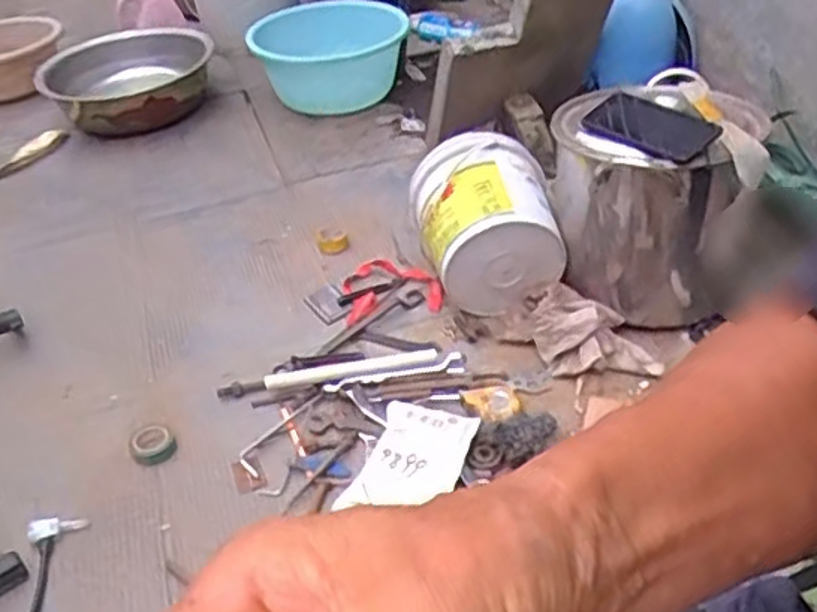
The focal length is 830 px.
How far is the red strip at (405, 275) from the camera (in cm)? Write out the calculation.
Endpoints: (342, 295), (439, 279)
Physical size ≈ 15.5 cm
Size in the image = √((439 − 342)² + (295 − 279)²) = 98 px
Depth = focal length × physical size ÷ size in the image = 830 × 15.5 ÷ 98 = 131.3 cm
